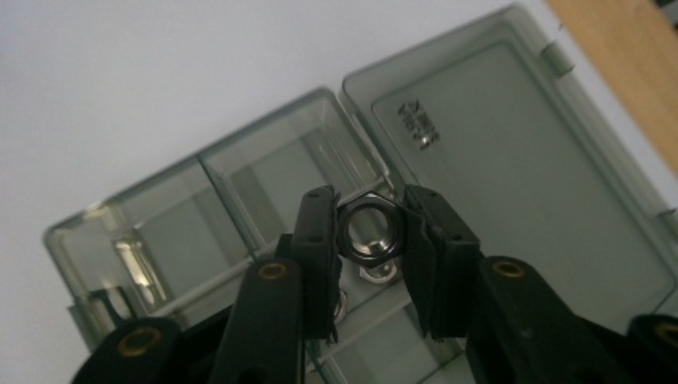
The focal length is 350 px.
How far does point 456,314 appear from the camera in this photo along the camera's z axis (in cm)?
7.4

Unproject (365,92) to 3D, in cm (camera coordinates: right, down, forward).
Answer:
(1.4, -5.2, 18.2)

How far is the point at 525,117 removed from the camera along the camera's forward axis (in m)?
0.199

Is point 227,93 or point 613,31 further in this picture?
point 613,31

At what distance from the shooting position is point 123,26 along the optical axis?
191mm

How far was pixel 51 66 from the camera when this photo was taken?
0.183 meters

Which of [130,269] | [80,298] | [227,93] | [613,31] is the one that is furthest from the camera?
[613,31]

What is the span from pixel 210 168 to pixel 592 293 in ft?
0.709

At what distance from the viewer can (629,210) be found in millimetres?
196

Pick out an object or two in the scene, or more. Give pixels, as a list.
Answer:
- silver hexagonal metal nut [368,231]

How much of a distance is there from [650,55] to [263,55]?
0.853 feet

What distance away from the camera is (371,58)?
8.04 inches

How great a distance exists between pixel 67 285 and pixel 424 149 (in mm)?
170

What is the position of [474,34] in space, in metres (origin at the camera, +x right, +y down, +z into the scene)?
(0.079, -0.092, 0.202)

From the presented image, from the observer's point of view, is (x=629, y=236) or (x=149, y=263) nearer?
(x=149, y=263)

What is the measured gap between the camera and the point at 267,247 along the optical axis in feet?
0.586

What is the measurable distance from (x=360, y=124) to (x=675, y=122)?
213mm

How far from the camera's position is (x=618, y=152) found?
0.201 meters
